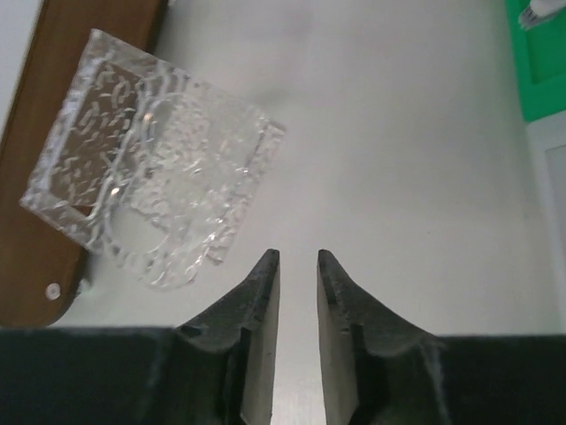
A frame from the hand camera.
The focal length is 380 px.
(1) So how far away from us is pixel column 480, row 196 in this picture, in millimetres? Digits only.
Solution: 212
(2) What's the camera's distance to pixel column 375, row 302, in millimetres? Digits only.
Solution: 93
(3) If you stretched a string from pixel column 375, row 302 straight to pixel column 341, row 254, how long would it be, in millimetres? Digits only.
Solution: 144
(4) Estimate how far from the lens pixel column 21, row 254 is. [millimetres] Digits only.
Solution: 285
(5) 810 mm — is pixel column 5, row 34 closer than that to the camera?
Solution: yes
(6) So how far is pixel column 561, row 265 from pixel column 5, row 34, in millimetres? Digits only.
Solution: 441
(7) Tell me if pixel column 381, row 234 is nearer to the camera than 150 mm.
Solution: no
